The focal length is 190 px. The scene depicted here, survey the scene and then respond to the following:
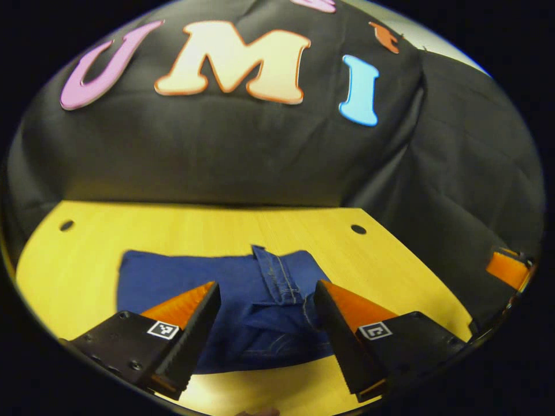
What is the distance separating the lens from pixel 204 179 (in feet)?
1.36

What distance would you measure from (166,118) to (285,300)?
442 mm

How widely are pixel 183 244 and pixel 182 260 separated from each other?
2.45 inches

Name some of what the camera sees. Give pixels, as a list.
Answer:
- yellow table (74, 271)

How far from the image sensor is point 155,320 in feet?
0.21

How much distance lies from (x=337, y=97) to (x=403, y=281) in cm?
54.9

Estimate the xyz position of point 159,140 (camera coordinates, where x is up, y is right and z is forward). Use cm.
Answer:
(17.0, -25.5, 31.8)

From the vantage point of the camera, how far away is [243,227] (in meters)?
0.42

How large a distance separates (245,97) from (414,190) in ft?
2.30

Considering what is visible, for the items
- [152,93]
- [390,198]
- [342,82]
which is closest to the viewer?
[152,93]

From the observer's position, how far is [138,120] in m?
0.27

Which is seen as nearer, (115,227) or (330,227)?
(115,227)

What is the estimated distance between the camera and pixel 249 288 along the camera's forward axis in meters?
0.25

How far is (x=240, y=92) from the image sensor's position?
318 mm

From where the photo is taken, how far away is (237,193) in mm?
468

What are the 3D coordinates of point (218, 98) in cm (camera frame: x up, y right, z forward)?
(26.4, -12.1, 31.3)

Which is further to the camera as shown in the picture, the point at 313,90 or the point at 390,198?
the point at 390,198

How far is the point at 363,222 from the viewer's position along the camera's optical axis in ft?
1.85
